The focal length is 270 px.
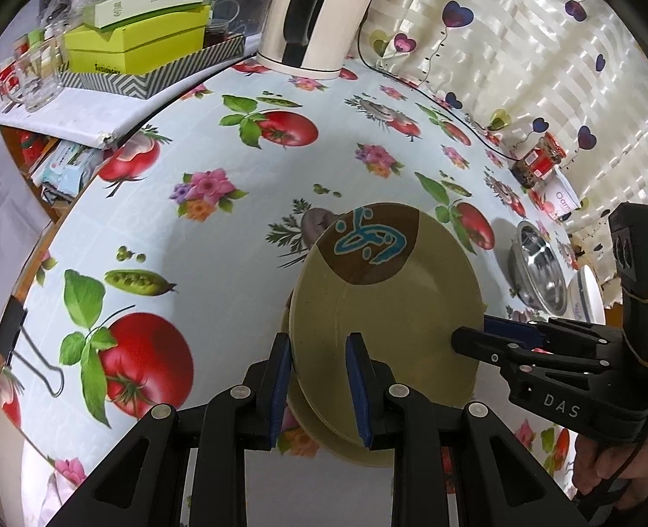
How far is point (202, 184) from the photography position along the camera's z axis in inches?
7.51

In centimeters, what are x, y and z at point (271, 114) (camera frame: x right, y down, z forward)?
(-5.7, -16.7, 25.7)

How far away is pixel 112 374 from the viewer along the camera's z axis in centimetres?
11.2

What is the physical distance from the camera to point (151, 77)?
0.204 meters

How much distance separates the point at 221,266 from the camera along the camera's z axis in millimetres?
167

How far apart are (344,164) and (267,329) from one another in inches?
6.85

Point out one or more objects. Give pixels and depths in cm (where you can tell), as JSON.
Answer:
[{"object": "white kettle", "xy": [309, 29]}, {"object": "bench", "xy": [215, 261], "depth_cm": 16.7}, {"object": "red-lidded jar", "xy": [537, 162]}]

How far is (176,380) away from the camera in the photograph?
127mm

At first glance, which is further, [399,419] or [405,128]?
[405,128]

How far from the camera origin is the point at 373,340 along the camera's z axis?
0.137 m

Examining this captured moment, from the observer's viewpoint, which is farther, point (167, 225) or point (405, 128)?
point (405, 128)

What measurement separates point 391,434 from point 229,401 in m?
0.048

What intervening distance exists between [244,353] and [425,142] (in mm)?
357

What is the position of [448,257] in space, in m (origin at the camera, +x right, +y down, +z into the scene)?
(0.088, -0.005, 0.172)

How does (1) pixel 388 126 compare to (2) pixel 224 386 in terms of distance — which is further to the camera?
(1) pixel 388 126

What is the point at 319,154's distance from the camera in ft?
0.805

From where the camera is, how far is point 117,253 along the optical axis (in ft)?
0.476

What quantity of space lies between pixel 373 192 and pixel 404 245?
0.096 meters
